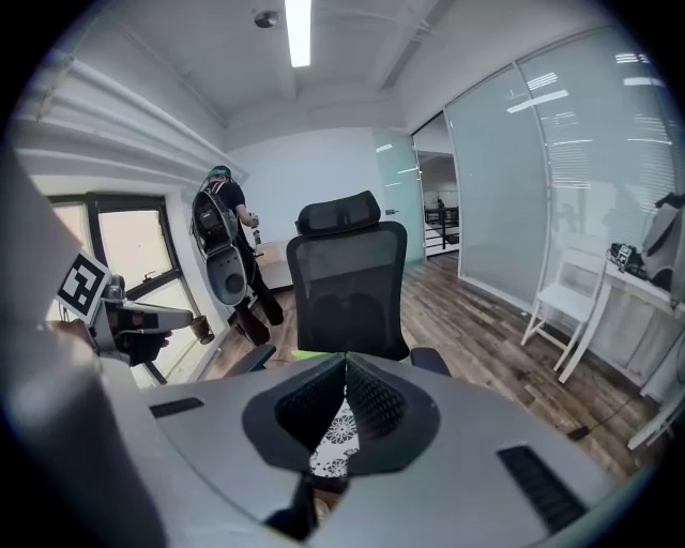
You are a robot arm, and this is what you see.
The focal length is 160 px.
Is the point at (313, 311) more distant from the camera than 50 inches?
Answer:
no
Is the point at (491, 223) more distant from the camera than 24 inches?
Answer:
yes
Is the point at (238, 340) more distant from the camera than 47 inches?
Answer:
yes
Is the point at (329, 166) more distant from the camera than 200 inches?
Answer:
no
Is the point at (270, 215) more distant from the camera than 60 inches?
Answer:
yes
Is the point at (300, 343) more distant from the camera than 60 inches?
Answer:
no
